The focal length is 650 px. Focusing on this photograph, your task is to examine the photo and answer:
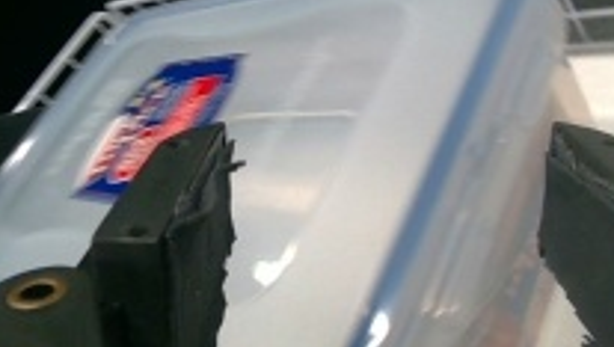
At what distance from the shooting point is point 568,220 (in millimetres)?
96

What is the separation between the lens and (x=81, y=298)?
0.230 ft

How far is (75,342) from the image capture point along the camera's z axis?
0.209 ft

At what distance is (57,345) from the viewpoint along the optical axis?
0.063 meters

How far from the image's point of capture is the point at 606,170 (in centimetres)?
8.7

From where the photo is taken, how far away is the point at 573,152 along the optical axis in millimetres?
95

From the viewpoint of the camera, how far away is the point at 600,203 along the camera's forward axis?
3.37 inches

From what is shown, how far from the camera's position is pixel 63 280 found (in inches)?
2.88

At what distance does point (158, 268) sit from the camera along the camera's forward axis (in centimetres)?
7.5
